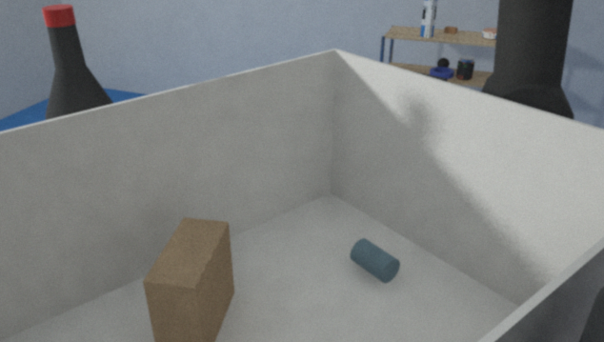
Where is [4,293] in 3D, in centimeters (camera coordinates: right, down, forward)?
(-29.5, 12.2, 48.3)

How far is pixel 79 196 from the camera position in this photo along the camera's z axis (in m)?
0.495

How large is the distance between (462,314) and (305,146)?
0.285m

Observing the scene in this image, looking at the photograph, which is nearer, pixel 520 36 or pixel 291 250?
pixel 520 36

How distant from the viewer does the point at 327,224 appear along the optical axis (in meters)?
0.682

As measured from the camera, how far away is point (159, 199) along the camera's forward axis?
1.833 ft

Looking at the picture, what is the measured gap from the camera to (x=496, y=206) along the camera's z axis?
20.94 inches

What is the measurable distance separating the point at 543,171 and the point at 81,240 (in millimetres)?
465

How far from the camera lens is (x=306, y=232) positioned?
66.4 centimetres

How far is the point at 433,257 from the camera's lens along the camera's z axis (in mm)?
622

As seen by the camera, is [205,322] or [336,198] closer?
[205,322]

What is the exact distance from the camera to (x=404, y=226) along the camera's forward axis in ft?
2.133

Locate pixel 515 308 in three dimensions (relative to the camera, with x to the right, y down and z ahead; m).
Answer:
(0.229, 0.147, 0.549)

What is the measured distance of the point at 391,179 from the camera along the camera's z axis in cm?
64.2

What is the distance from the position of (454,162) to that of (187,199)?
1.007ft

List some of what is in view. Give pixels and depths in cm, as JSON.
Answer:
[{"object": "cylinder", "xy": [374, 260], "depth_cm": 57.4}, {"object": "box", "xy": [191, 290], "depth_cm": 43.2}]

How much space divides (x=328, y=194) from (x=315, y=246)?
0.411ft

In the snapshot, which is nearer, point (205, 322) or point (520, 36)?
point (205, 322)
